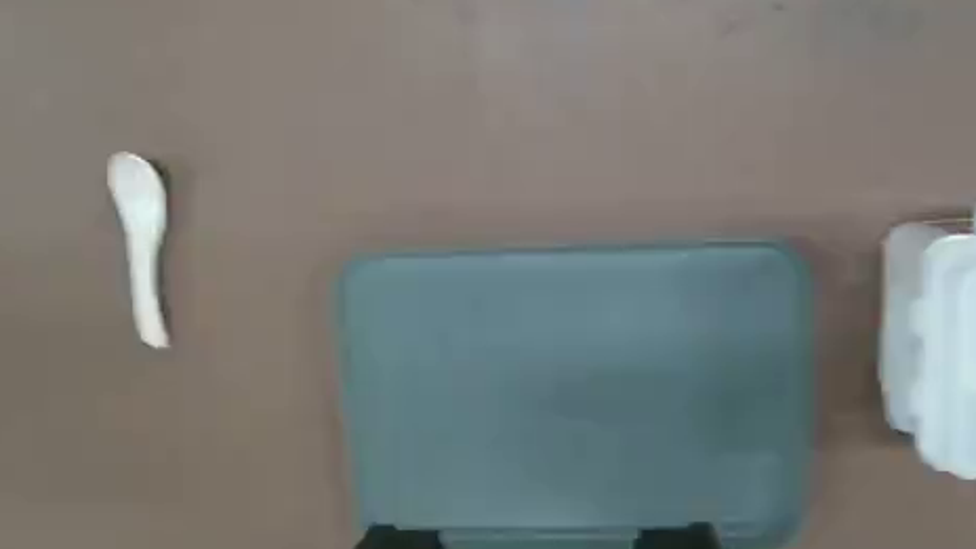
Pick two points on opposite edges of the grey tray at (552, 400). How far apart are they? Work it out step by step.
True span: about 35.7 cm
Edge pixels: (343, 404), (810, 394)
Span in pixels = sqrt((810 - 343)^2 + (404 - 394)^2) = 467 px
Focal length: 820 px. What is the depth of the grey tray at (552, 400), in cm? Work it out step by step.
Depth = focal length * true span / span in pixels = 820 * 35.7 / 467 = 62.7 cm
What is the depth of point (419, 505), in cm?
64.7
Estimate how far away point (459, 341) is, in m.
0.613
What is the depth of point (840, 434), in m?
0.623
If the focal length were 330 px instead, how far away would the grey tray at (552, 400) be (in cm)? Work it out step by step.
Depth = focal length * true span / span in pixels = 330 * 35.7 / 467 = 25.2 cm
